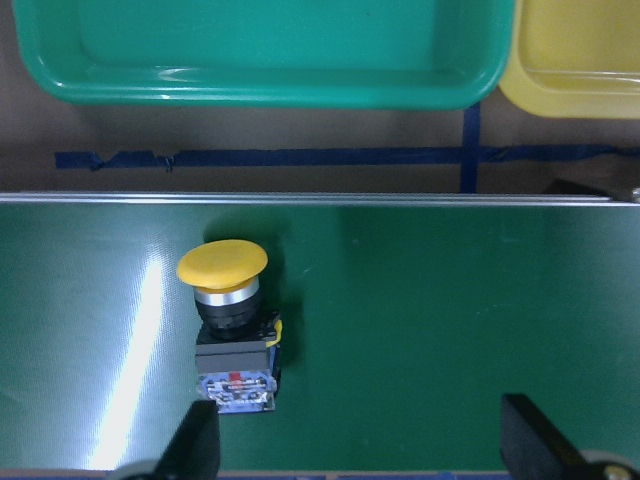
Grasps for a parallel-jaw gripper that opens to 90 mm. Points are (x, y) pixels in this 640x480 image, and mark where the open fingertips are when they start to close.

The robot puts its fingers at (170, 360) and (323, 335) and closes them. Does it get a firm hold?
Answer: Yes

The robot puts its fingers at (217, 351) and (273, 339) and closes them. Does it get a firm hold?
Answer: No

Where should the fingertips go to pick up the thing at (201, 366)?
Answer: [[181, 328], [303, 309]]

